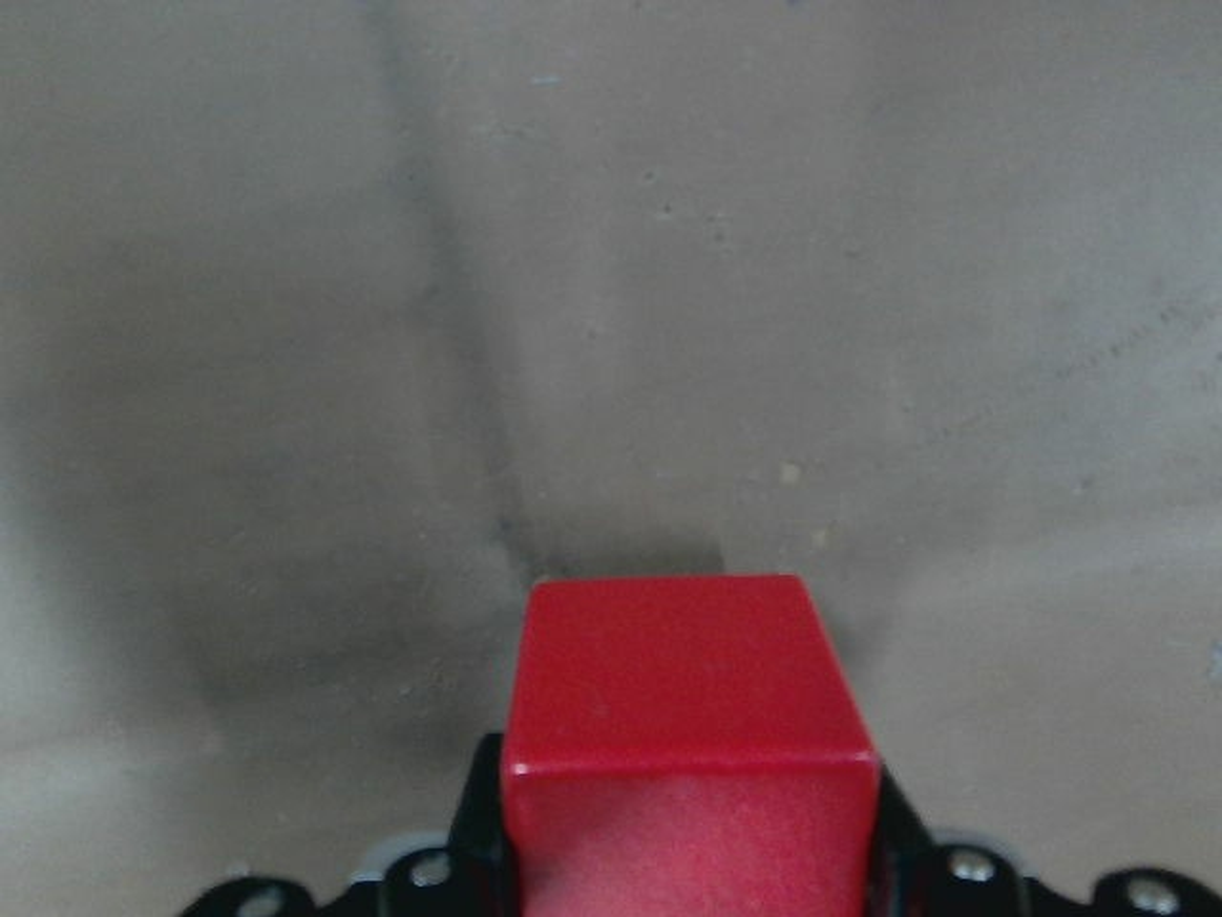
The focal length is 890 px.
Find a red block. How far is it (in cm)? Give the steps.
Location: (690, 765)
Edge pixels: (505, 746), (871, 746)
Apparent size = 871 - 505 = 366 px
True size ≈ 4.9 cm
Distance from the camera = focal length × true size / apparent size = 890 × 4.9 / 366 = 11.9 cm
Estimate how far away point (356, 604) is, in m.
0.170
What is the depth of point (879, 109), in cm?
14.6
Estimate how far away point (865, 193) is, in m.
0.150
